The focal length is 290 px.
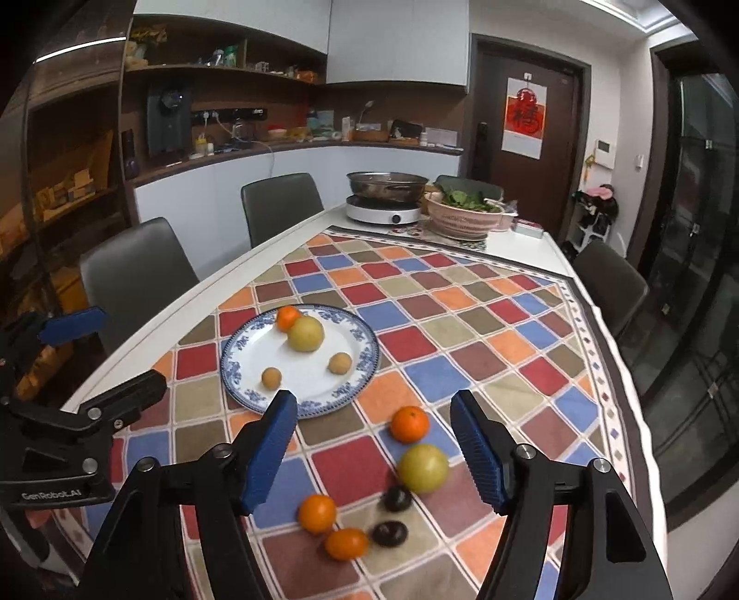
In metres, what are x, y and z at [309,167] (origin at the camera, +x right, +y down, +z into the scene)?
(-0.398, -0.927, 1.550)

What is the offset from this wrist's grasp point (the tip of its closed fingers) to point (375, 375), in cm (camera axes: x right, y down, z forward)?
(0.1, 3.6, 23.1)

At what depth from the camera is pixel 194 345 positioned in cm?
38.1

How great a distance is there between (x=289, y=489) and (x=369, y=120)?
2378 millimetres

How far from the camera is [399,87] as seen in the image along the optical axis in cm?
158.8

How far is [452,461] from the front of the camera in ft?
0.858

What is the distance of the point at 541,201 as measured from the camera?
193.7 cm

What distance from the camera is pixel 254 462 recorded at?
0.238 feet

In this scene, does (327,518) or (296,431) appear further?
(296,431)

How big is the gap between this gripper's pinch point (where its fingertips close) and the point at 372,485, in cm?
16.7

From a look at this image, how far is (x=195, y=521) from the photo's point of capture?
180 millimetres

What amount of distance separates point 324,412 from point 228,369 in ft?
0.478

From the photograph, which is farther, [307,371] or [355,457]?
[307,371]

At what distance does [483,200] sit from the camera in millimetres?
815

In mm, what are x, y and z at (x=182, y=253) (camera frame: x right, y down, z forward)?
(-628, -214, 766)

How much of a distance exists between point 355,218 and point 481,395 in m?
0.677

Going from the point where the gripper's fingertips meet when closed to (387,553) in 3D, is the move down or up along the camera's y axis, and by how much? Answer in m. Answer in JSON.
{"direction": "down", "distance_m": 0.166}

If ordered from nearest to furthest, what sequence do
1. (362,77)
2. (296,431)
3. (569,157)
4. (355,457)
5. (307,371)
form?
(355,457) → (296,431) → (307,371) → (362,77) → (569,157)

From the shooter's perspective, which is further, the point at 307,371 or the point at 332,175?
the point at 332,175

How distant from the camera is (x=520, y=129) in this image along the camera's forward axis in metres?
1.677

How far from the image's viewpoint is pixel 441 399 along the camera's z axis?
33.1 cm

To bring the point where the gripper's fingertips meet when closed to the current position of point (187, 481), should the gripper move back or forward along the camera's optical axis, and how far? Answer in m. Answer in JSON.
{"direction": "back", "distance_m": 0.068}

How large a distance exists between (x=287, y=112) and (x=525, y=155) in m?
1.909

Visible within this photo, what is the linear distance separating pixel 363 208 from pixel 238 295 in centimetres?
48.1

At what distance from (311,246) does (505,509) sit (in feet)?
2.326

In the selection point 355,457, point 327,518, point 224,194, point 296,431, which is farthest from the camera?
point 224,194

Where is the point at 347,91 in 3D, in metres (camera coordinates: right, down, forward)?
(-0.211, -1.824, 1.745)
